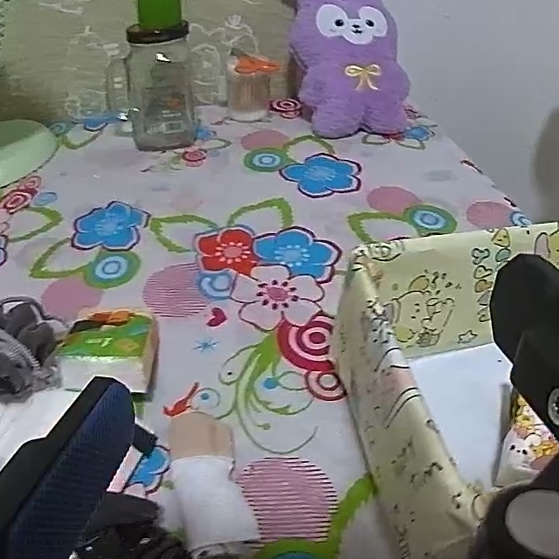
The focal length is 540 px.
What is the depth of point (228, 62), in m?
0.65
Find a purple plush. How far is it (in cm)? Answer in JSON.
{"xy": [355, 85], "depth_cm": 61.5}
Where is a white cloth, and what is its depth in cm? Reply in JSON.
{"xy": [218, 527], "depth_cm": 22.0}
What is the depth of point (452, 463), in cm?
17.6
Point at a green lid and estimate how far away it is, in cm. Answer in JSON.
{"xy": [161, 3], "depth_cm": 51.1}
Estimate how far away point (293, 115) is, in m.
0.69
